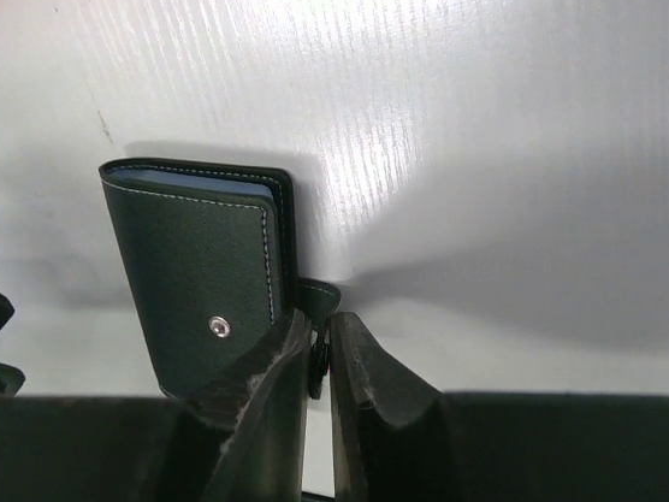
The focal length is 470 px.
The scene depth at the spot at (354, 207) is 155 mm.
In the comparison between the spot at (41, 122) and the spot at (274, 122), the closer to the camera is the spot at (274, 122).
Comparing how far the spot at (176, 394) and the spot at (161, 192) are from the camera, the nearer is the spot at (161, 192).
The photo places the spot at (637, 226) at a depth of 127 mm.
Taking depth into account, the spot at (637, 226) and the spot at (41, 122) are 216 mm apart.
